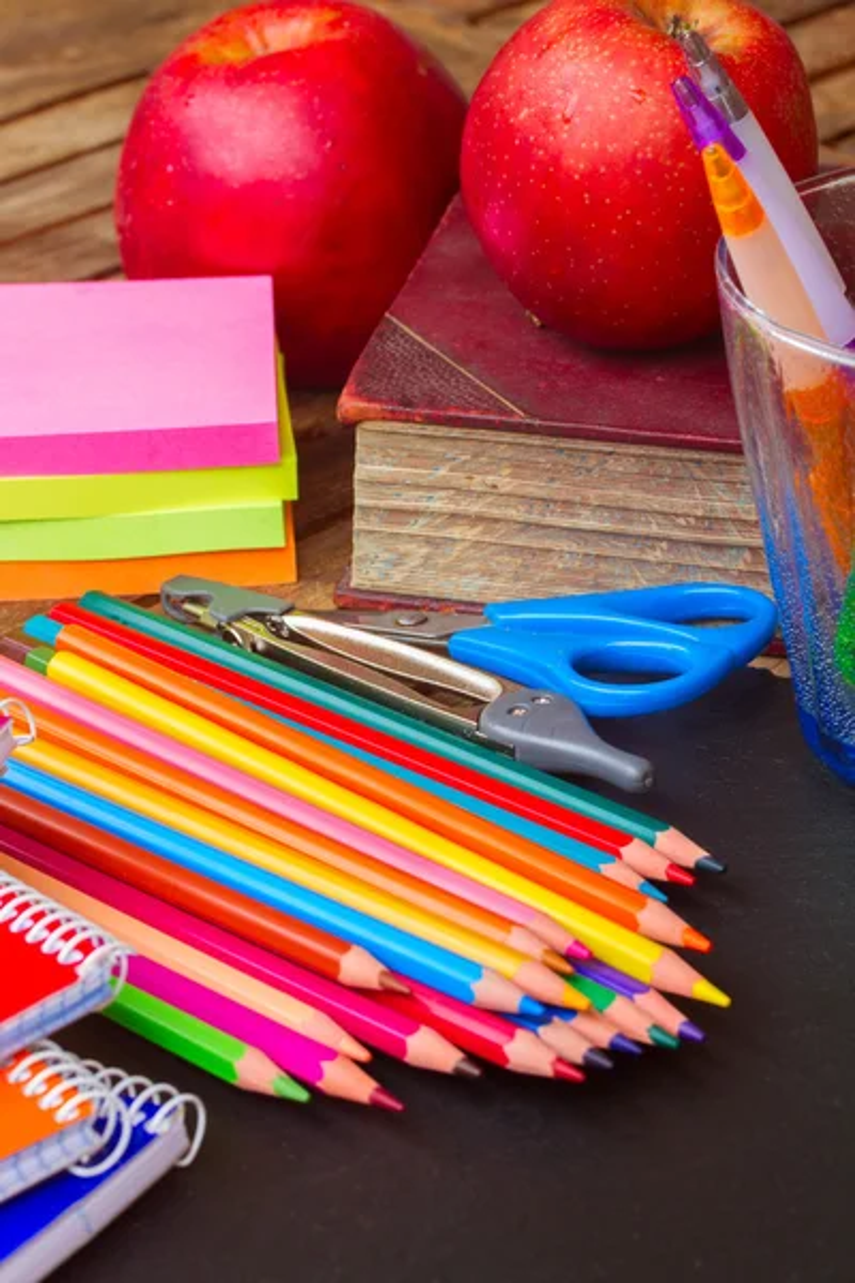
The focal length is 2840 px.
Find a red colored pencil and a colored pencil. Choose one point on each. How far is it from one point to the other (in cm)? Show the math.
Red colored pencil: at (383, 745), depth ≈ 63.1 cm
Colored pencil: at (377, 792), depth ≈ 60.9 cm
Offset in the image plane ≈ 0.9 cm
Depth offset = 63.1 - 60.9 = 2.2 cm
Total distance = sqrt(offset in the image plane^2 + depth offset^2) = sqrt(0.9^2 + 2.2^2) = 2.4 cm
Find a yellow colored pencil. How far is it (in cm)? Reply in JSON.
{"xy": [381, 824], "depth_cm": 59.8}
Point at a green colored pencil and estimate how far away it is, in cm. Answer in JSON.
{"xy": [407, 728], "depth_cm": 64.2}
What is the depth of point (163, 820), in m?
0.600
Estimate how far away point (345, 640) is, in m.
0.678
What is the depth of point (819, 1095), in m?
0.564
